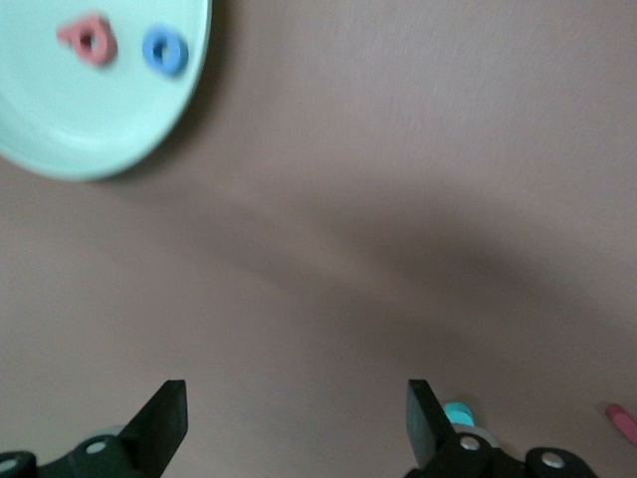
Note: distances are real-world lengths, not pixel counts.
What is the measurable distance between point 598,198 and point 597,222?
1.2 cm

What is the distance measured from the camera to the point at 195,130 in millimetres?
230

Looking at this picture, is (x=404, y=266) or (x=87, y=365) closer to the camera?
(x=404, y=266)

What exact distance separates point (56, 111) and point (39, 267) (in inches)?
4.82

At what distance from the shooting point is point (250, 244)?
0.797ft

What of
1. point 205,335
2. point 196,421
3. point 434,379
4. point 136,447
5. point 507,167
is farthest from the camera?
point 196,421

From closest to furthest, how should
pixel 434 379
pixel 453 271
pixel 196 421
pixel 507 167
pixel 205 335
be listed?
pixel 507 167 → pixel 453 271 → pixel 434 379 → pixel 205 335 → pixel 196 421

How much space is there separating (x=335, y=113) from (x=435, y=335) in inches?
5.56

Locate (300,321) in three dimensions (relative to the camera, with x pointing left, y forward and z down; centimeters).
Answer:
(1.4, 25.0, 5.0)

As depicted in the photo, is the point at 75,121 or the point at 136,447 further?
the point at 75,121

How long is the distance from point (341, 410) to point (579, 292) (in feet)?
0.533

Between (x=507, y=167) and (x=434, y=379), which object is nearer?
(x=507, y=167)

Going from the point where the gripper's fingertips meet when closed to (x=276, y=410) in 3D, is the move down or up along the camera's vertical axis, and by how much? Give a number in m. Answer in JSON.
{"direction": "down", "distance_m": 0.057}

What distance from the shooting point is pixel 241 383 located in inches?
10.83

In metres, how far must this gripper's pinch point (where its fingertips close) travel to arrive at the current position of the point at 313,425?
0.125

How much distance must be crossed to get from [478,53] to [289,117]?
0.101 metres

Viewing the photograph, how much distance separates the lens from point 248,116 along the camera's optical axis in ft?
0.722

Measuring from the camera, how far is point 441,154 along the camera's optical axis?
203 mm

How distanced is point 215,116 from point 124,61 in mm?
61

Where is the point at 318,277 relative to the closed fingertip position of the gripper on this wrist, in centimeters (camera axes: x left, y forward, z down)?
(-0.9, 7.4, -4.1)

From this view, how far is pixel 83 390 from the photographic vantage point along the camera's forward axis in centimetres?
31.6

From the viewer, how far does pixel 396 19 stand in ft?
0.624

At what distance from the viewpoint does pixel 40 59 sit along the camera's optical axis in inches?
9.26

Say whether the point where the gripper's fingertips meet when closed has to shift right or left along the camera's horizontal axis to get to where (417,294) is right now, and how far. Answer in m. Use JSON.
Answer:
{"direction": "right", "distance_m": 0.067}

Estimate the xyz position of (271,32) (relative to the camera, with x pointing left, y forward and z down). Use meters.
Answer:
(0.027, 0.205, -0.113)

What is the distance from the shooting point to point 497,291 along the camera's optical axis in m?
0.215

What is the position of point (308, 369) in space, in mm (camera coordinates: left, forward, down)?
(9, 259, 85)
